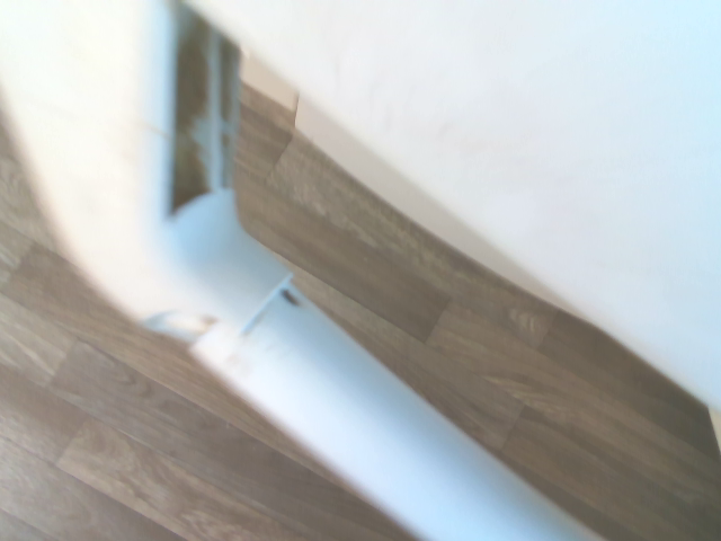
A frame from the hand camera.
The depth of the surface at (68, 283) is 76.9 cm.
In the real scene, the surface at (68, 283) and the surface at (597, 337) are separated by 63.0 cm, point to point.
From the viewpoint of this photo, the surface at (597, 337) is 85.3 cm away.
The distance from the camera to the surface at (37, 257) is 76.6 cm.
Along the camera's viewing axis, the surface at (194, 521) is 76.9 cm out.
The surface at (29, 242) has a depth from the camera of 76.6 cm.
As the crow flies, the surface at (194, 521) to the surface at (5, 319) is 30.5 cm.
